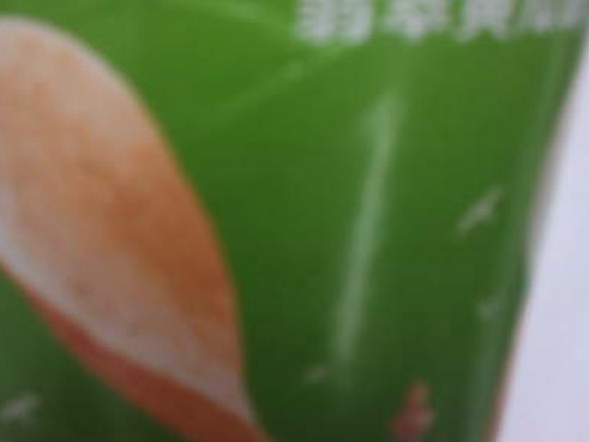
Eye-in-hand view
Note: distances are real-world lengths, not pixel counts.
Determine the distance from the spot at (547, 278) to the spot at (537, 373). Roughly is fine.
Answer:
The spot at (537, 373) lies at a distance from the spot at (547, 278) of about 4 centimeters.
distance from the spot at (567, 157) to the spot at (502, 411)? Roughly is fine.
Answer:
Between the spot at (567, 157) and the spot at (502, 411), the distance is 10 centimeters.
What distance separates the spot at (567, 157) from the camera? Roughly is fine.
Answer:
The spot at (567, 157) sits 27 centimeters from the camera.
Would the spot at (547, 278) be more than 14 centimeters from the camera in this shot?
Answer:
yes
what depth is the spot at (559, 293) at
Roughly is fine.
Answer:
The photo places the spot at (559, 293) at a depth of 27 centimeters.
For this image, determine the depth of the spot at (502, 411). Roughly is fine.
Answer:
The camera is separated from the spot at (502, 411) by 27 centimeters.
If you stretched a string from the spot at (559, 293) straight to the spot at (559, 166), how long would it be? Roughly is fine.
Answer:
From the spot at (559, 293) to the spot at (559, 166) it is 5 centimeters.
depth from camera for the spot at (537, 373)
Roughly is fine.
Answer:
The spot at (537, 373) lies at roughly 27 centimeters from the camera.
